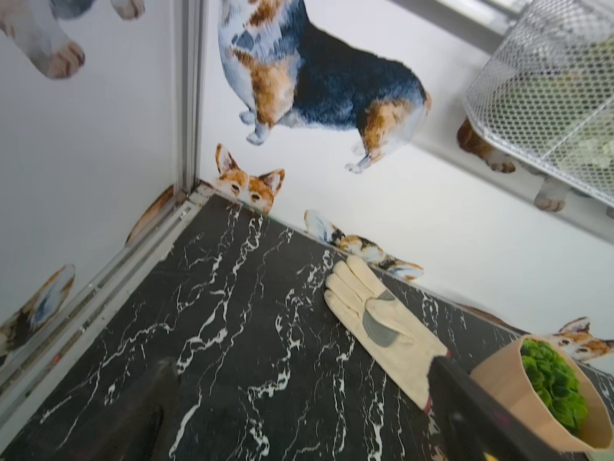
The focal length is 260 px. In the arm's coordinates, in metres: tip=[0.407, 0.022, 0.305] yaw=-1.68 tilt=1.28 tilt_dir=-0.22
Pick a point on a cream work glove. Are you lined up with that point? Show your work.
Cream work glove: at (402, 344)
Where the gripper would land if it went straight down: (215, 458)
Offset right in the picture ≈ 0.283 m
Offset up in the picture ≈ 0.150 m
Picture right, in the arm's axes = (cos(yaw), sin(yaw)) = (cos(-1.68), sin(-1.68)) = (-0.109, -0.994)
Picture up, in the arm's axes = (-sin(yaw), cos(yaw)) = (0.994, -0.109)
Move = offset right × picture right + offset up × picture up = 0.283 × (-0.109, -0.994) + 0.150 × (0.994, -0.109) = (0.118, -0.298) m
Goal = tip + move = (0.407, 0.022) + (0.118, -0.298) = (0.525, -0.276) m
Distance to move = √(0.118² + (-0.298)²) = 0.321 m
Lined up (within 0.02 m)? 0.321 ≥ 0.02, so no
